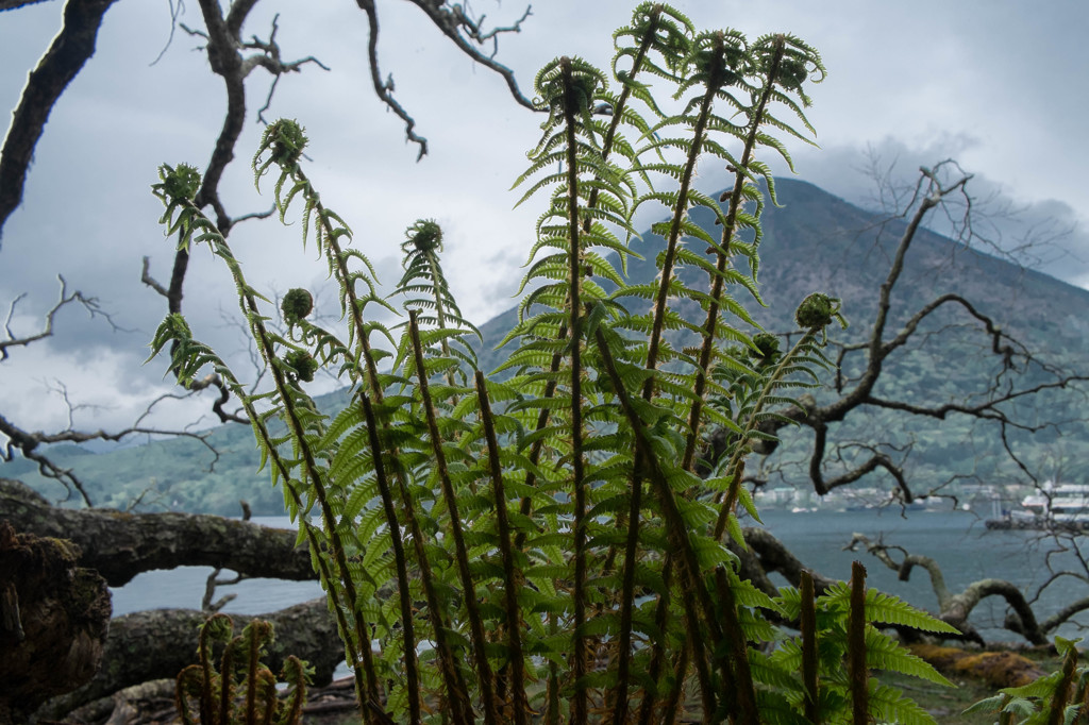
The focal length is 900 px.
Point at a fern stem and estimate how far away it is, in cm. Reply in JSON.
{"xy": [308, 458], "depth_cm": 100.9}
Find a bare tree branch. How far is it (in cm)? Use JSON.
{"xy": [961, 599], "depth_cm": 298.9}
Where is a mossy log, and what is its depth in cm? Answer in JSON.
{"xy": [180, 647], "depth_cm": 203.0}
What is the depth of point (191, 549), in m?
2.23
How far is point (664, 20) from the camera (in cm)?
95.8
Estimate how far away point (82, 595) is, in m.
1.47
